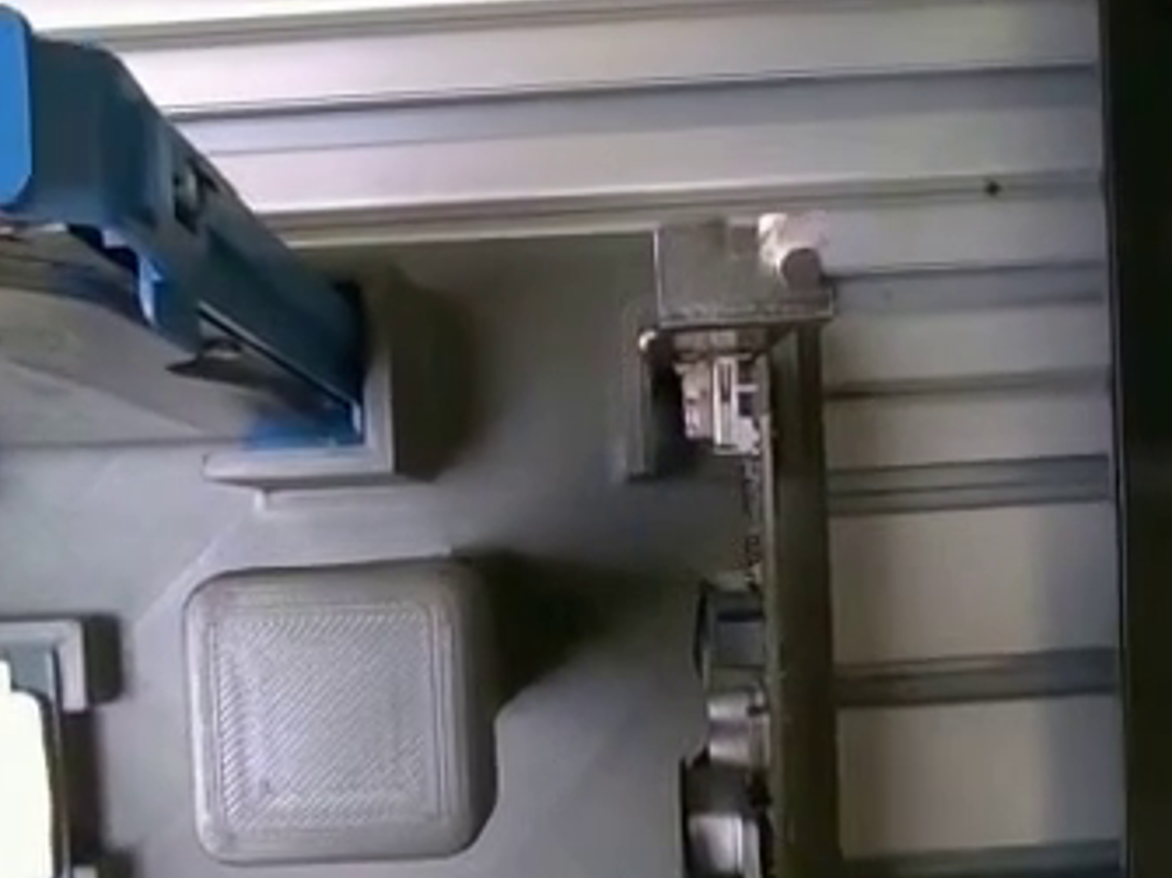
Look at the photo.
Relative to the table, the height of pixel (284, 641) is 5.6 inches.
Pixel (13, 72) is 6.4 inches above the table.
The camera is 10.8 inches above the table.
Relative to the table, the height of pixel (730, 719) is 2.8 inches.
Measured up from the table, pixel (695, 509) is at 0.0 inches.
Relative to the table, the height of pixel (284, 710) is 5.6 inches.
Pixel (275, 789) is 5.5 inches above the table.
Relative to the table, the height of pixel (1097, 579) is 0.0 inches.
